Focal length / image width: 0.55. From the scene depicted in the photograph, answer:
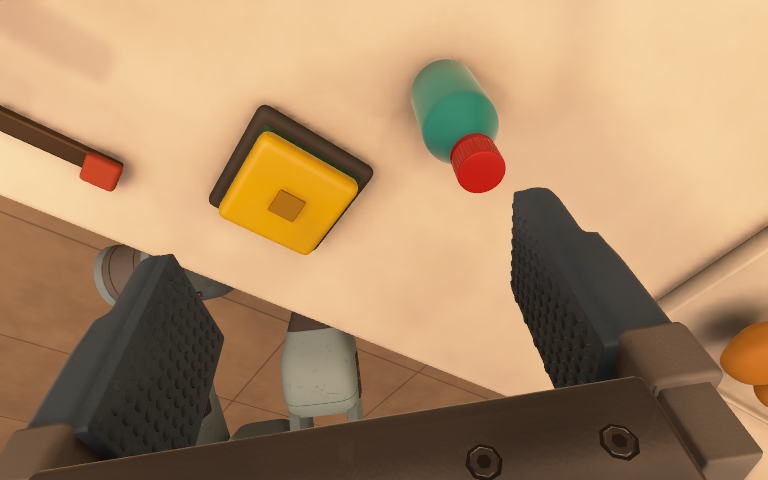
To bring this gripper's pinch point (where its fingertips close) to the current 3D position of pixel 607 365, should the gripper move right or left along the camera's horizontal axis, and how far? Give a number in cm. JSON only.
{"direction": "right", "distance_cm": 5.0}

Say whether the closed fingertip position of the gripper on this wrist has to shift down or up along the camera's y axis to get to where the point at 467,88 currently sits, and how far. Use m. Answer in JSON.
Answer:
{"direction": "up", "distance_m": 0.107}

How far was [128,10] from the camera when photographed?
11.76 inches

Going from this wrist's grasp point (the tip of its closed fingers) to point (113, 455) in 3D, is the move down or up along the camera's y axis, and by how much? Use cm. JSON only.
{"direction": "down", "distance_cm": 3.3}

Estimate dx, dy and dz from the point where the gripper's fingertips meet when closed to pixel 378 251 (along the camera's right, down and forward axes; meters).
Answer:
(0.003, 0.002, 0.318)

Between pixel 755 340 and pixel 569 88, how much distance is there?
37.8 centimetres

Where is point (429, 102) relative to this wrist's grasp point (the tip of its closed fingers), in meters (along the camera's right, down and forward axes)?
(0.039, -0.101, 0.158)

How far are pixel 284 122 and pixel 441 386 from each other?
1.859 meters

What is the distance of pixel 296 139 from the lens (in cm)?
35.0

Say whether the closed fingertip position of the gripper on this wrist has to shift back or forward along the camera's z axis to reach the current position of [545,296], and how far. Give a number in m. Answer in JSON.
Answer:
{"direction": "back", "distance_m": 0.028}

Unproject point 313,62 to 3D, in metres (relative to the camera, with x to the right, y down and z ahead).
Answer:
(-0.053, -0.134, 0.328)

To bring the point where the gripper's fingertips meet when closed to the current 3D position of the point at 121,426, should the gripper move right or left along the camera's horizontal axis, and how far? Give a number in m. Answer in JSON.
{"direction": "left", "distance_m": 0.045}

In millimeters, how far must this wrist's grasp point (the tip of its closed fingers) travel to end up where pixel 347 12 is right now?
248

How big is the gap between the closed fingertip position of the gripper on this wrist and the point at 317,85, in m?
0.250

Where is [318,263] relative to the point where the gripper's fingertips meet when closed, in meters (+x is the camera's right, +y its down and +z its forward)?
(-0.060, 0.015, 0.323)

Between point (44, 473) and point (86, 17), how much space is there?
0.337 meters

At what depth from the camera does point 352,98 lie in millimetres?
347

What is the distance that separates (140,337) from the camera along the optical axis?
101 millimetres

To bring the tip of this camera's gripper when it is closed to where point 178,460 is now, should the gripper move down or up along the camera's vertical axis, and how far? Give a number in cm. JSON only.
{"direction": "down", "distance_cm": 2.3}

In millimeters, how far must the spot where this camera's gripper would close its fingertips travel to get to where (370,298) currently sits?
365
